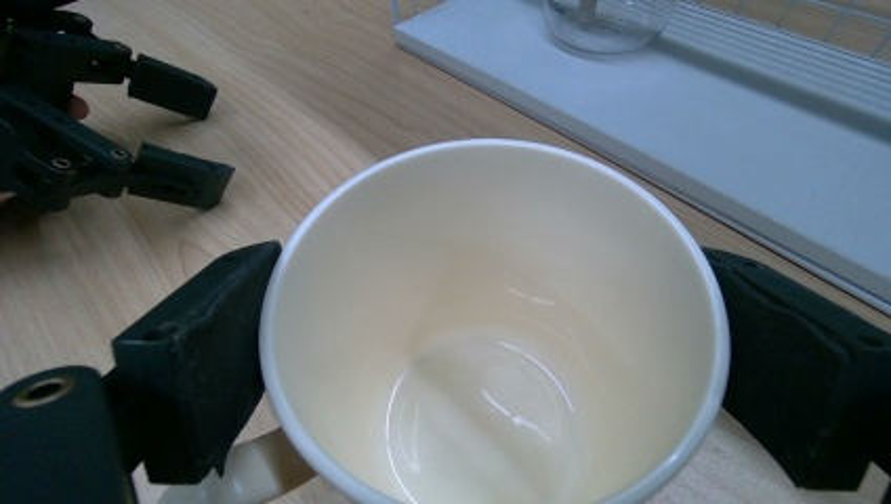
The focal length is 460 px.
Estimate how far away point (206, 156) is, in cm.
25.1
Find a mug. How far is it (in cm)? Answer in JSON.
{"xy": [496, 345], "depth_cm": 13.5}
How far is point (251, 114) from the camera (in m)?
0.274
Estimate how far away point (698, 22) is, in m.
0.278
